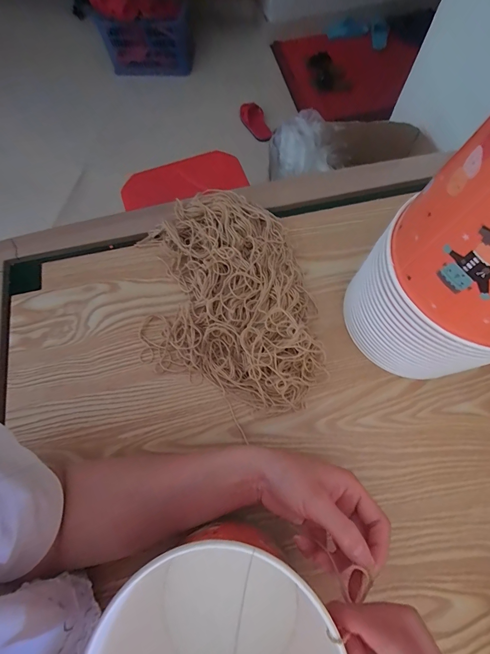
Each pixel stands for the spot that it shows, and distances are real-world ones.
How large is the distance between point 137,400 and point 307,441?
20.5 centimetres

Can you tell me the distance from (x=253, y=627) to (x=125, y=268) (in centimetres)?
43.5

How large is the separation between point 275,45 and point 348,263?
6.264 ft

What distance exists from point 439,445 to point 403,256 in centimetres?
22.7

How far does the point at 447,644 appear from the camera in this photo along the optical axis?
0.281 metres

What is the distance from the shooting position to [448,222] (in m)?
0.195

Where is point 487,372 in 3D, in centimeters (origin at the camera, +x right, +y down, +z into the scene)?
(28.7, 5.4, 35.7)

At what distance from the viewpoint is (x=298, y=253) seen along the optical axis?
410 millimetres

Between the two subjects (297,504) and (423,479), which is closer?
(297,504)

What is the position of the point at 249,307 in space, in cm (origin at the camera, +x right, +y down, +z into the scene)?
(0.6, -2.4, 36.4)

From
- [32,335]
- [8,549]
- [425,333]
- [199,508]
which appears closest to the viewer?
[8,549]

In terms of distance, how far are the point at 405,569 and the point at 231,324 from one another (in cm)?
30.8

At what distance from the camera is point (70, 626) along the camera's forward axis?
243mm

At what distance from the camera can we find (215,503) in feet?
0.930

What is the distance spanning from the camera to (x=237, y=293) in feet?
1.185

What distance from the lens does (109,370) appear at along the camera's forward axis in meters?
0.374

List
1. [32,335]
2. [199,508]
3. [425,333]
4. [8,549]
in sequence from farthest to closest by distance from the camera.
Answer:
[32,335] → [425,333] → [199,508] → [8,549]

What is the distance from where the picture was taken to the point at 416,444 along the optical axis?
33.6 cm

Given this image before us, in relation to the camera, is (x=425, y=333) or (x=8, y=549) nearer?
(x=8, y=549)

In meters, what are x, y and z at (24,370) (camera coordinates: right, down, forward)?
(-0.281, 0.056, 0.384)

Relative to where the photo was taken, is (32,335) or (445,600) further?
(32,335)

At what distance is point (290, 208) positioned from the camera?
1.508ft

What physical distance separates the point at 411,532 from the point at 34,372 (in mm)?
469
